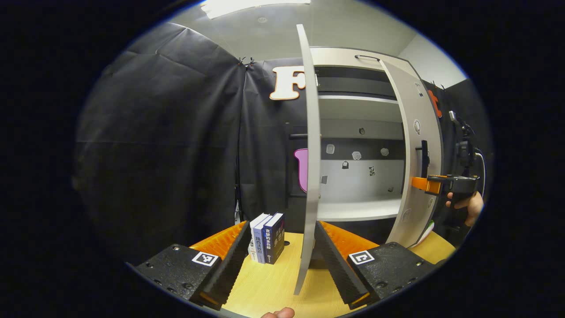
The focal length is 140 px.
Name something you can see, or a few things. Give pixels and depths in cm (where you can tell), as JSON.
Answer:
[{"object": "white cabinet", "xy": [357, 210], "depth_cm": 43.1}, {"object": "wooden table", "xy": [269, 287]}]

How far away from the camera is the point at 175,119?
427 mm

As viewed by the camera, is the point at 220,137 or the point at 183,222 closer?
the point at 183,222

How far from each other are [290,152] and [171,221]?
698mm

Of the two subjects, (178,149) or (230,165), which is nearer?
(178,149)

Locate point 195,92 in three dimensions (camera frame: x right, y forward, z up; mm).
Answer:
(-390, 479, 353)

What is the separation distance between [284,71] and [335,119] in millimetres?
462

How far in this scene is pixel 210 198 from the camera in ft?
2.14

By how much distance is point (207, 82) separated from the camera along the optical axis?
52.6 cm

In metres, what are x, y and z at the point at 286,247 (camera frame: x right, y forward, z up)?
(0.026, 0.618, -0.519)

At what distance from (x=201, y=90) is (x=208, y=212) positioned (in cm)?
69.2

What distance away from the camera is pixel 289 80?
69.1 centimetres

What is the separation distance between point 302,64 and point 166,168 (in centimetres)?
94.6

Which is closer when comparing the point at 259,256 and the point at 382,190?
the point at 259,256

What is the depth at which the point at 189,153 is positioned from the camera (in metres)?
0.52

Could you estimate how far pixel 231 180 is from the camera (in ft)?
2.43

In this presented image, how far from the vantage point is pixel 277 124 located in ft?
2.42

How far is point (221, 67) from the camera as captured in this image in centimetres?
57.5
